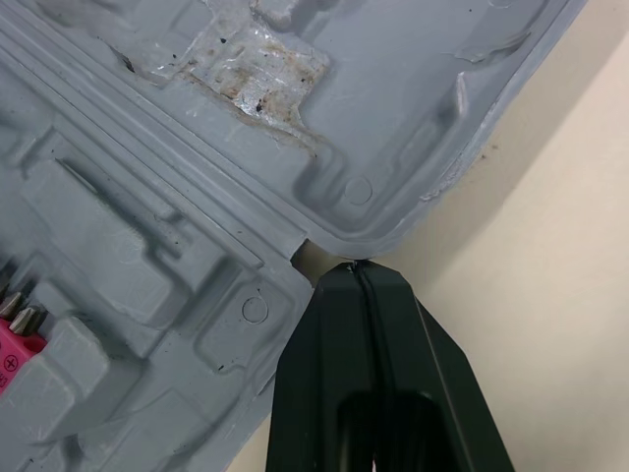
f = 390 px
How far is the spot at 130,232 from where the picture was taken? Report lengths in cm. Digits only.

10.9

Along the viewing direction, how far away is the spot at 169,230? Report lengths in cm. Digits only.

10.9

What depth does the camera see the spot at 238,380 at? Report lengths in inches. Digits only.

4.2

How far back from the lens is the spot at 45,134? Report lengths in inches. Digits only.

5.0

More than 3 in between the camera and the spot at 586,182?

yes

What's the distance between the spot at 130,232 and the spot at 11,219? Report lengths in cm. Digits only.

5.1

